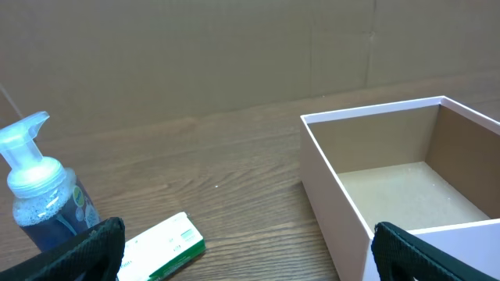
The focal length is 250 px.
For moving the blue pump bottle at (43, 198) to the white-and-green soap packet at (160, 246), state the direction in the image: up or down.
down

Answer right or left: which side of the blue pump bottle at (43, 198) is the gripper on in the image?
right

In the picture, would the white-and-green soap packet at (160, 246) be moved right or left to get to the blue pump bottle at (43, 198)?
left

